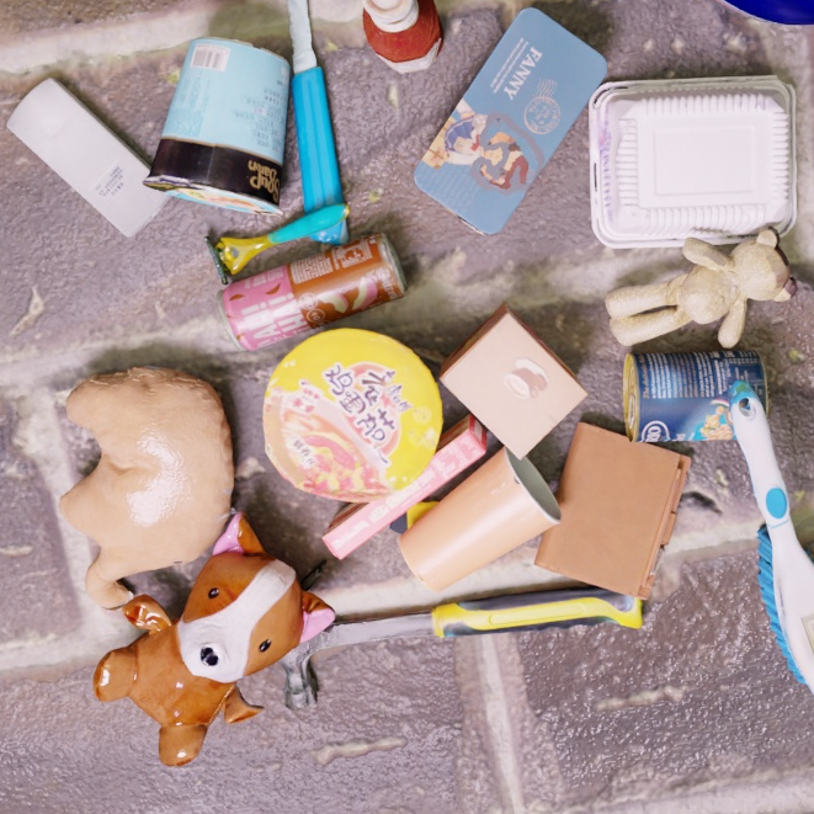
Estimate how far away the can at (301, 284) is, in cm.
92.8
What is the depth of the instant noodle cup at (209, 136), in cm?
88.9
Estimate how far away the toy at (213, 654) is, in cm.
93.2
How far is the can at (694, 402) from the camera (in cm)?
94.4
